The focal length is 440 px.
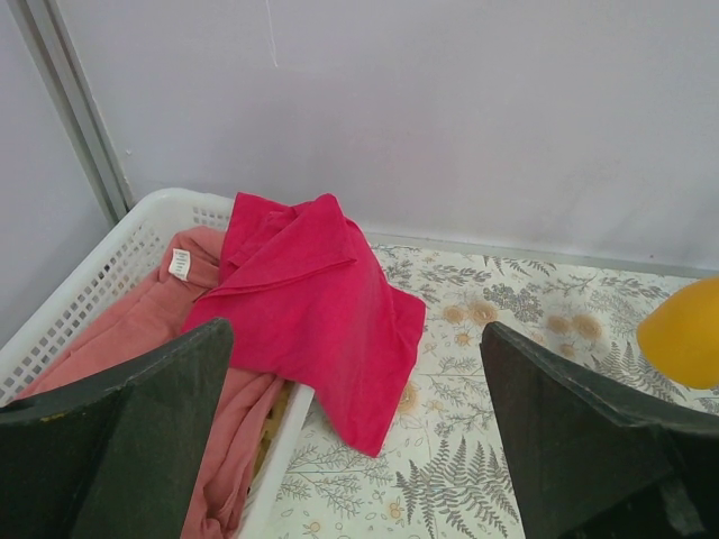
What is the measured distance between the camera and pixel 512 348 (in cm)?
12.0

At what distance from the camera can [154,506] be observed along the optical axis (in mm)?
96

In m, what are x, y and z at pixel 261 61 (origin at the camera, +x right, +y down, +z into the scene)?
(-0.111, -0.235, 0.476)

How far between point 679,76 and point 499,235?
28.9 cm

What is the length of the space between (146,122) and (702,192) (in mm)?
745

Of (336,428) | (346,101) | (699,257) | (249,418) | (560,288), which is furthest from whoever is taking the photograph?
(699,257)

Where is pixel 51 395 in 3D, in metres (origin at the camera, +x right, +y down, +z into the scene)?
(-0.059, 0.023, 0.082)

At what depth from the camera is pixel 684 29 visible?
437mm

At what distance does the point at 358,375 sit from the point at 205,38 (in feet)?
1.280

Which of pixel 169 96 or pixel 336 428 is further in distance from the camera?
pixel 169 96

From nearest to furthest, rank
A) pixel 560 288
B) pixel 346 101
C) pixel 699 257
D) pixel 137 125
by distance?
pixel 346 101 < pixel 137 125 < pixel 560 288 < pixel 699 257

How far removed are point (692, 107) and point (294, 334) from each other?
1.706 feet

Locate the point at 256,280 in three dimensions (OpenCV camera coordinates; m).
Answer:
(-0.110, 0.005, 0.457)

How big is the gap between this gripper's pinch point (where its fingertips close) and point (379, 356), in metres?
0.353

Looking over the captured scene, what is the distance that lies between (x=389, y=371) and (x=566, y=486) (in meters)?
0.416

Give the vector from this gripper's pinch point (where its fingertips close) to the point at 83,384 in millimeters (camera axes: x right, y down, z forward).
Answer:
(-54, 4, -60)

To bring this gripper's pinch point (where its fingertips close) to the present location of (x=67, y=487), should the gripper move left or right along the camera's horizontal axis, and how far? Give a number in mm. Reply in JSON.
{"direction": "left", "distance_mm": 42}

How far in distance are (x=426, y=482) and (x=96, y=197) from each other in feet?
1.820

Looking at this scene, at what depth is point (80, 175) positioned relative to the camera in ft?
1.816

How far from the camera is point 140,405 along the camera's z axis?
0.089 metres

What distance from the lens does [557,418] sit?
0.303 ft

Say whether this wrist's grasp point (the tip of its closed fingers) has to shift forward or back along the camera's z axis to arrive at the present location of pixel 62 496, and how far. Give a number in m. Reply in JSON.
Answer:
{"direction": "back", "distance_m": 0.082}

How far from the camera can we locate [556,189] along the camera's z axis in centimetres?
60.1

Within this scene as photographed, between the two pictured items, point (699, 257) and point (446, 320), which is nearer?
point (446, 320)

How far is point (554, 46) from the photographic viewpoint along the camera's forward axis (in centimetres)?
45.3

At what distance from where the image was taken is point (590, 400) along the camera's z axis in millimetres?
82

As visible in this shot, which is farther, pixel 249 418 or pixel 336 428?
pixel 336 428
